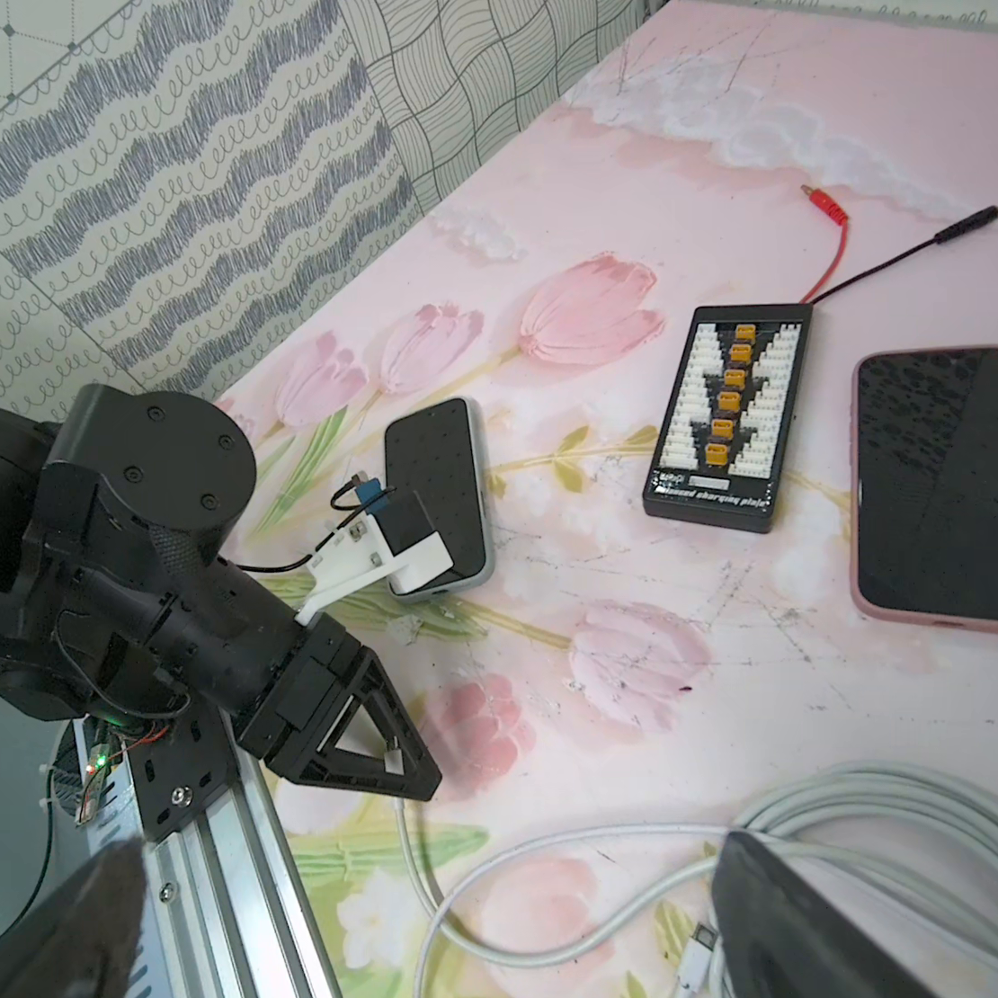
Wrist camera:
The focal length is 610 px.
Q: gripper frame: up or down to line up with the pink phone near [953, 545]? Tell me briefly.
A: It's down.
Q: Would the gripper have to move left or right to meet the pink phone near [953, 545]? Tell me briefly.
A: For the pink phone, it's right.
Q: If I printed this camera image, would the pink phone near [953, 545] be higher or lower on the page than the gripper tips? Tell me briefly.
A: In the camera image, the pink phone near [953, 545] appears higher than the gripper tips.
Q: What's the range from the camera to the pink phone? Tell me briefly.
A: I'd say 28.7 cm.
